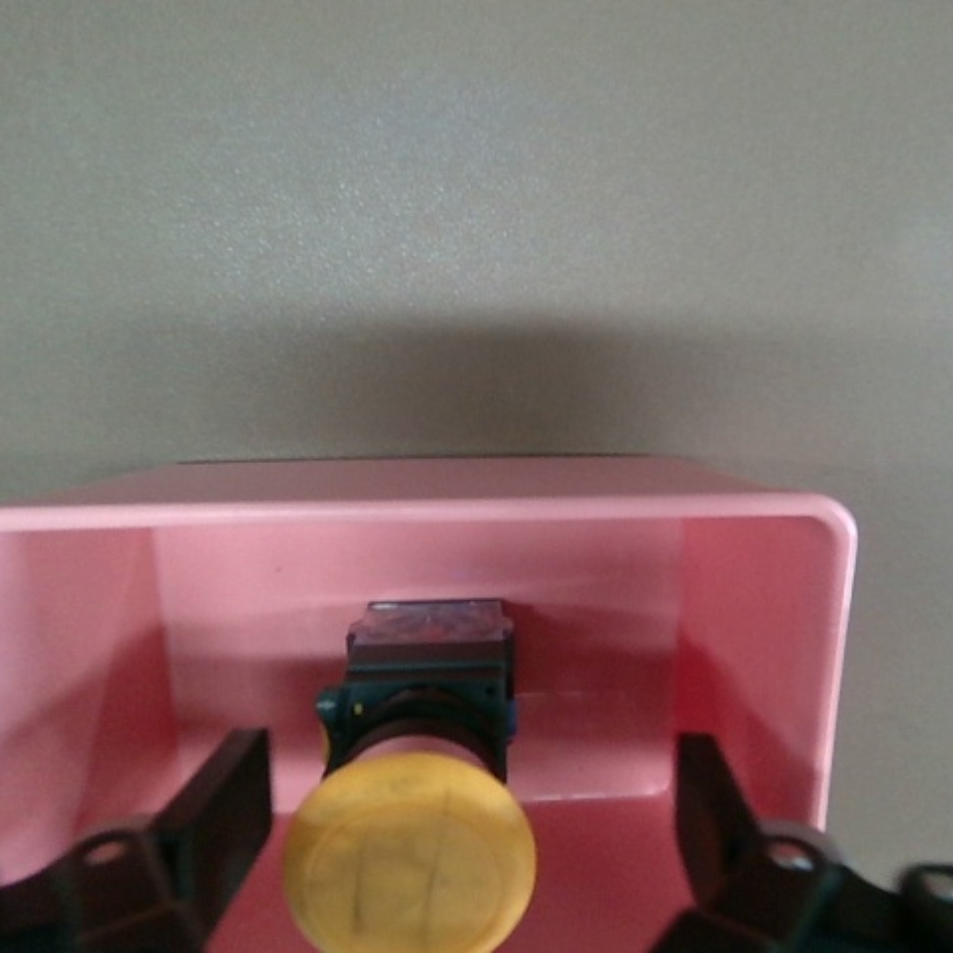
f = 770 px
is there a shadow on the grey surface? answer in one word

yes

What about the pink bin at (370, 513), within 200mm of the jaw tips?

Yes.

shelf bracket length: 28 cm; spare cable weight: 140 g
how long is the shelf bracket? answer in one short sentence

the shelf bracket is 28 cm long.

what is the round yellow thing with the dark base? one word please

button

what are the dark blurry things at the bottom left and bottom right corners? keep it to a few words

the gripper's fingers

